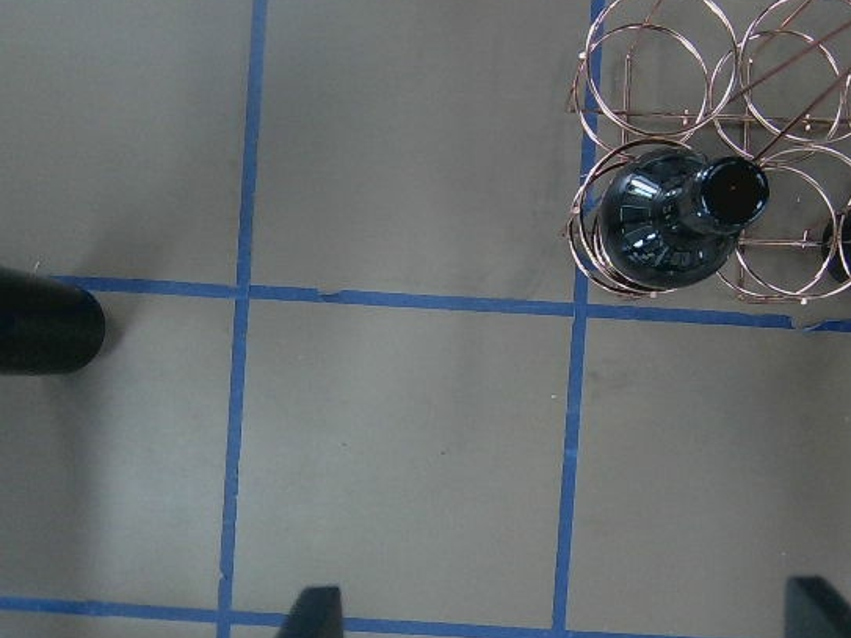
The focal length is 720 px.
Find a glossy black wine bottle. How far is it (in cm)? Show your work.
Pixel: (669, 242)
Edge pixels: (620, 169), (731, 252)
Span in pixels = √((731 − 620)² + (252 − 169)²) = 139 px
True span ≈ 6.9 cm
Depth = focal length × true span / span in pixels = 720 × 6.9 / 139 = 35.7 cm
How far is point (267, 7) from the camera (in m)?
0.520
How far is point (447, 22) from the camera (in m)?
0.521
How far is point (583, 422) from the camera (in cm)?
52.7
